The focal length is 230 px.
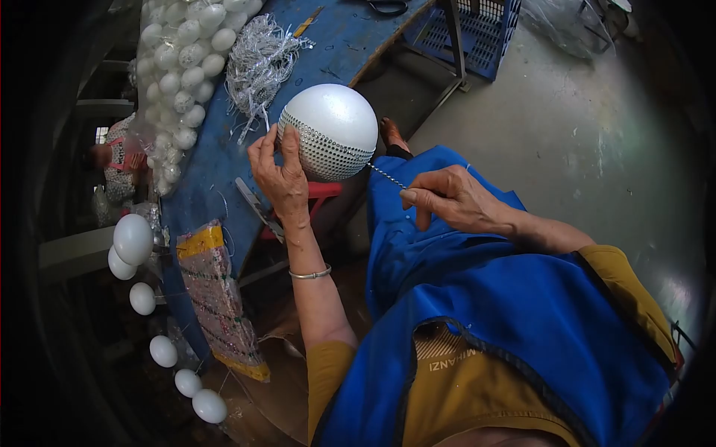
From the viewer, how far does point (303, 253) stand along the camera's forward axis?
11.72 inches

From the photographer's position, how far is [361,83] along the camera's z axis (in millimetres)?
1146

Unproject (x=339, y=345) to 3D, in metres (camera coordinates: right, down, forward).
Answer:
(-0.043, 0.164, 0.272)

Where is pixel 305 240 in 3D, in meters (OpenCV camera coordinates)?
(-0.087, 0.023, 0.293)

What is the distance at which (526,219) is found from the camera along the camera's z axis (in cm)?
21.5

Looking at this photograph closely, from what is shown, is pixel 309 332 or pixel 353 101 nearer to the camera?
pixel 353 101

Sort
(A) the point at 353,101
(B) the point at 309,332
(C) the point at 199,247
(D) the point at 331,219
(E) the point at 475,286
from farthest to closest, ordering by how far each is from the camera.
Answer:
(D) the point at 331,219 > (C) the point at 199,247 > (B) the point at 309,332 > (A) the point at 353,101 > (E) the point at 475,286

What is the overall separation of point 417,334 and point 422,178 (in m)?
0.169

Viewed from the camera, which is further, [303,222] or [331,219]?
[331,219]

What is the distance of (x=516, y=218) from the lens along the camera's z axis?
0.213 meters

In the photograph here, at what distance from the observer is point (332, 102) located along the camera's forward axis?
247 mm

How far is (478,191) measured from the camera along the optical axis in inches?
8.42

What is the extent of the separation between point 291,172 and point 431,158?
369 mm

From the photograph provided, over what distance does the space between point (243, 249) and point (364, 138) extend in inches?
17.58

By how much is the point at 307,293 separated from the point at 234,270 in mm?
402

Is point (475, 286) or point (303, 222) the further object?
point (303, 222)

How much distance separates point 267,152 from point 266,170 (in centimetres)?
2.5

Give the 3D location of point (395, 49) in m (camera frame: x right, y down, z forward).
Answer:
(0.120, -0.873, 0.904)

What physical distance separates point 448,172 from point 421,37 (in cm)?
113.5

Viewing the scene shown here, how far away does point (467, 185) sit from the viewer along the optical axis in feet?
0.696

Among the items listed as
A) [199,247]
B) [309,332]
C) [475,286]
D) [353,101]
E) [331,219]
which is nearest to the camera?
[475,286]

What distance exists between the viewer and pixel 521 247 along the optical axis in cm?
25.9

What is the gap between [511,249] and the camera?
0.270 metres
